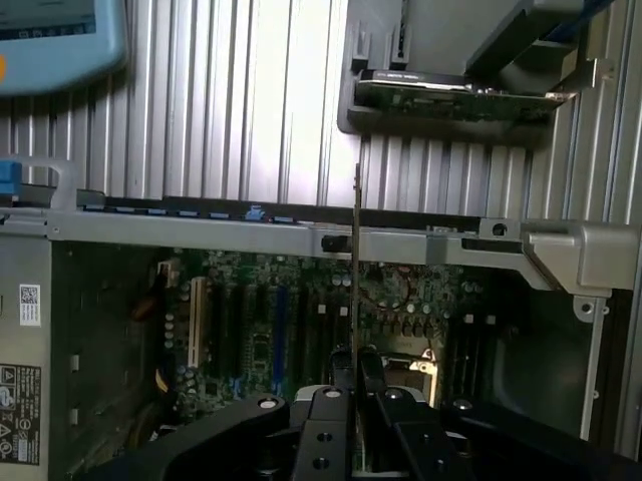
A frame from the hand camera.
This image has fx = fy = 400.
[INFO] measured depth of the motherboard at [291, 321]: 383 millimetres
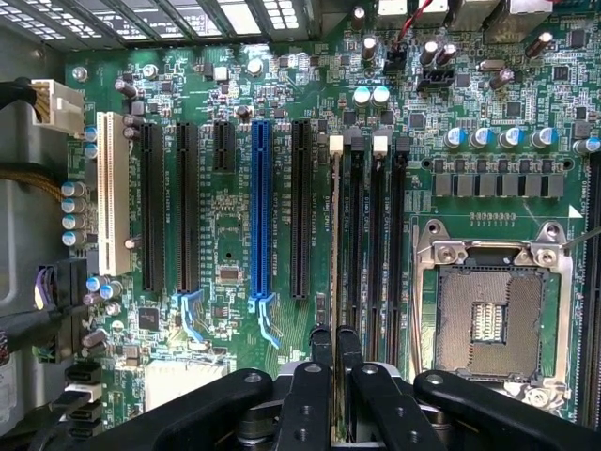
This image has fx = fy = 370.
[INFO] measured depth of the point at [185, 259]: 197 millimetres
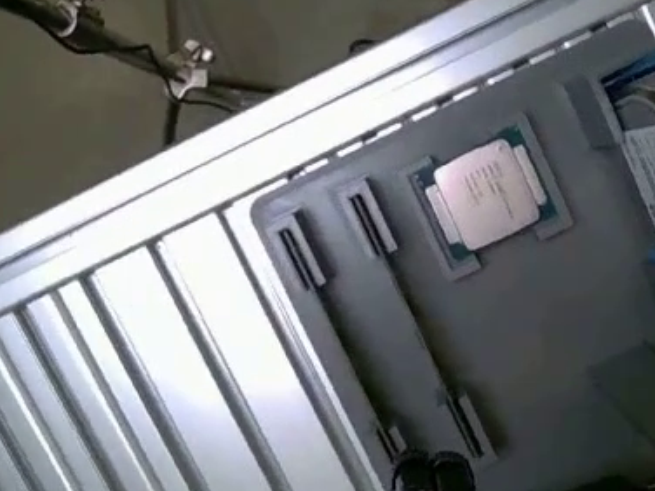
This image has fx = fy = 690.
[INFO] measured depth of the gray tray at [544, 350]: 325 millimetres
